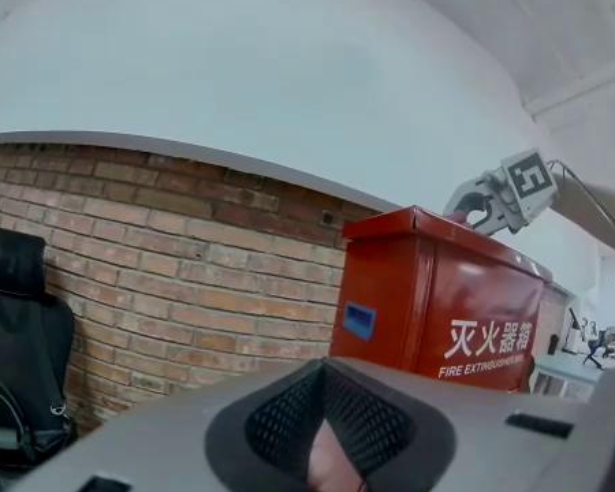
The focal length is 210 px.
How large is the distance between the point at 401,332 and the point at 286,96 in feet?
1.930

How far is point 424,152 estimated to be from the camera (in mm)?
597

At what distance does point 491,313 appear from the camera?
0.189 m

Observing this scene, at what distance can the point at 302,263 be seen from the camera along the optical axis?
1.996ft

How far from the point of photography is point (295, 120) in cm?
48.6

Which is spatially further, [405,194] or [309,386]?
[405,194]

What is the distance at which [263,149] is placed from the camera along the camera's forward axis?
18.09 inches

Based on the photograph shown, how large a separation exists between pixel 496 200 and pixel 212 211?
25.25 inches

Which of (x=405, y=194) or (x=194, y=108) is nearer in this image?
(x=194, y=108)

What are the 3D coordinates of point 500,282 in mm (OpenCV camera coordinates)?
(242, 44, 196)

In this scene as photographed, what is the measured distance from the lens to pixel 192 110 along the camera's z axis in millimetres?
421

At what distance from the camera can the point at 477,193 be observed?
0.273 m

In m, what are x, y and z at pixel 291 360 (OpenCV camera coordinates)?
(-0.051, 0.344, 0.572)

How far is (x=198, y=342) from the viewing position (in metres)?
0.512

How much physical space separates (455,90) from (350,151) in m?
0.781

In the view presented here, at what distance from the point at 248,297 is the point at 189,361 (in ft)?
0.845

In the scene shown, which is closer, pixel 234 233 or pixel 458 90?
pixel 234 233

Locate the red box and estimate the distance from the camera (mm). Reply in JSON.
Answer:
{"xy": [453, 309], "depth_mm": 178}

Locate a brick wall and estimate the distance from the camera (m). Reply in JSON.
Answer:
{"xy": [186, 261], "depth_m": 0.527}
